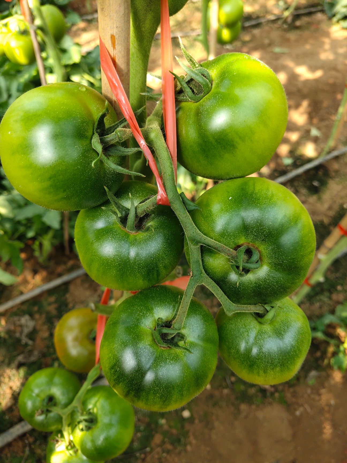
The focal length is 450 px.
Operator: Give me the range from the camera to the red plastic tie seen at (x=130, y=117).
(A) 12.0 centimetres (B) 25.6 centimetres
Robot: (B)
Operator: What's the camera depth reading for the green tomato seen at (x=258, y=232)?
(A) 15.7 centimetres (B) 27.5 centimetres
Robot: (B)
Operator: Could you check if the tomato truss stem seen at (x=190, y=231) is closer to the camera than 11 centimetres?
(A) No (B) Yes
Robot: (A)
